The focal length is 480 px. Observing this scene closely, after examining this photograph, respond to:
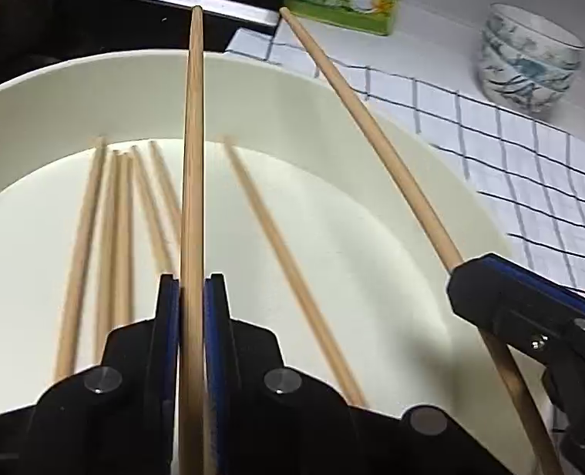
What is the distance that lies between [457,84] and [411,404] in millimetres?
384

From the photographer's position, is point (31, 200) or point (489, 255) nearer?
point (489, 255)

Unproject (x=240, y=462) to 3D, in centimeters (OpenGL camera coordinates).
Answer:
(-0.7, -3.8, -7.2)

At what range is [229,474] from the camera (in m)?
0.073

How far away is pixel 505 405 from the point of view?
0.610 ft

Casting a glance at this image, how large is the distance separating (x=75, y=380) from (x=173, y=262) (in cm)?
14.6

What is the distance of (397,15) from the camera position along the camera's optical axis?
51.4cm

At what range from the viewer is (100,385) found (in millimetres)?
77

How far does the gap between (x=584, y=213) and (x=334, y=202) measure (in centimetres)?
29.1

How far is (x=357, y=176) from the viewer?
0.276 meters

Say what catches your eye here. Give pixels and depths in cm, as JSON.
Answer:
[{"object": "single wooden chopstick", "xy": [193, 193], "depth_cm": 14.4}]

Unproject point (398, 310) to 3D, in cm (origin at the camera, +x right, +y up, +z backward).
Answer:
(5.7, -3.9, -24.5)

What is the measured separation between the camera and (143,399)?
7.8 centimetres

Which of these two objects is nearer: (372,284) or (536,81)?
(372,284)

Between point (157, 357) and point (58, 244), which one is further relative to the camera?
point (58, 244)

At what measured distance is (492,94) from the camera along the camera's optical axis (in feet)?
1.539

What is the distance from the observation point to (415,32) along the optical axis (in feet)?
1.727

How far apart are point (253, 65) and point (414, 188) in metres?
0.133
